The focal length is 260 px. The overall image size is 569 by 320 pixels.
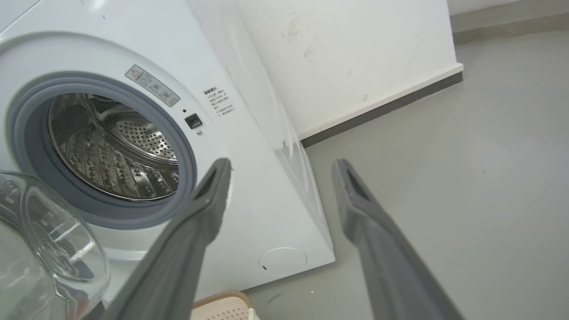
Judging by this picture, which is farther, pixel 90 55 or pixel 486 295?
pixel 486 295

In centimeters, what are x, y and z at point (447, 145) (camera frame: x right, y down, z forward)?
(50.1, -4.5, 80.4)

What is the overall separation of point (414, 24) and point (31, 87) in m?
1.075

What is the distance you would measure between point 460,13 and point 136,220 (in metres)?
1.759

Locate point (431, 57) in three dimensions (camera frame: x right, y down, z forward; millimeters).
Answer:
(548, -387, 960)

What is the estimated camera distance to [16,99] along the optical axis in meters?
0.395

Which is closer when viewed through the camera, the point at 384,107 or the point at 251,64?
the point at 251,64

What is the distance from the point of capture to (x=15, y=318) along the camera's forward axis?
0.239 meters

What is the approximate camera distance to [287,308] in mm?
628

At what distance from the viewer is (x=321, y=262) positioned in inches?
25.27

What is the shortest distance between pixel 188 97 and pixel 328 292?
53.3cm

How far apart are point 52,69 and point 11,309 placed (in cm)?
33.4

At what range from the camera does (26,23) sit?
1.075 feet

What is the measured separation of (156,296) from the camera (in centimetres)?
6.1

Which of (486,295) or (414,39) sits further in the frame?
(414,39)

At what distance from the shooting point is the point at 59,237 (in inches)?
12.95

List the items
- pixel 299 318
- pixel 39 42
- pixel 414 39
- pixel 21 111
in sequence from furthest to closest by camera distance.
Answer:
pixel 414 39 > pixel 299 318 > pixel 21 111 > pixel 39 42

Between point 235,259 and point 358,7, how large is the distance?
878mm

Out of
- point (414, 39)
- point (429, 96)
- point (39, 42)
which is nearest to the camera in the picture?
point (39, 42)

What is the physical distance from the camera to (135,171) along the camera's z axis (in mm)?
806

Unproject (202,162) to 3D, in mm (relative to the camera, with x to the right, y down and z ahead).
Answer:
(-156, 4, 479)

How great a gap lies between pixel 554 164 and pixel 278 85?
2.701ft

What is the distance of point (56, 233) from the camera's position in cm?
32.9
